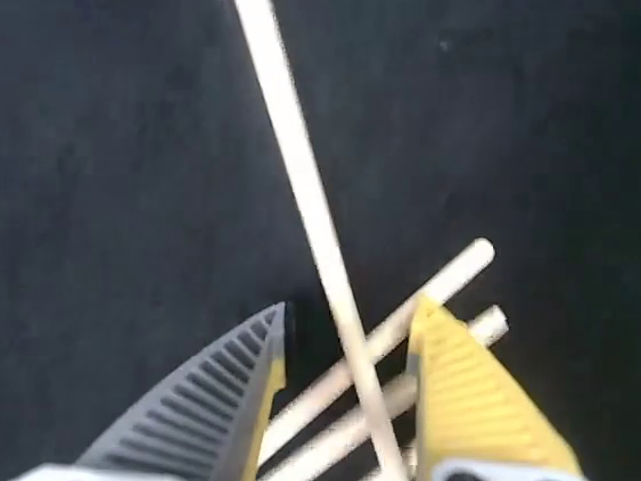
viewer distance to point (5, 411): 12 cm
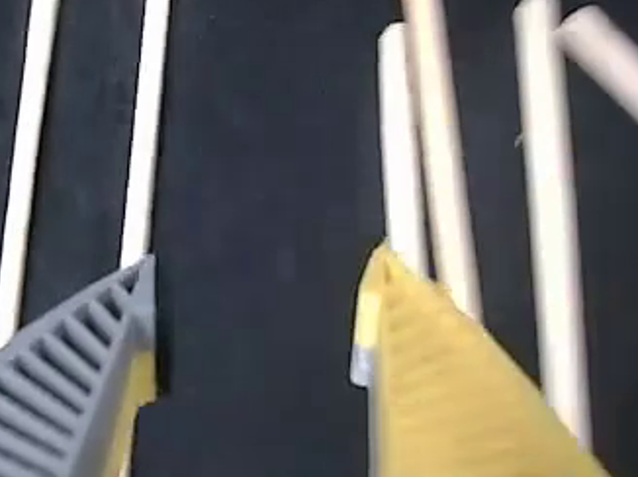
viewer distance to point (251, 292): 23 cm
